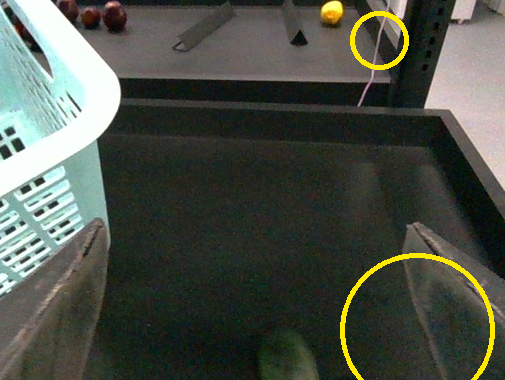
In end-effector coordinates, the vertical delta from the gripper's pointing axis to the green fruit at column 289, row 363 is 338 millimeters down.
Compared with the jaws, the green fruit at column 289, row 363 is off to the right.
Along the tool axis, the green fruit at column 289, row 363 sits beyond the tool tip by 185 millimeters.
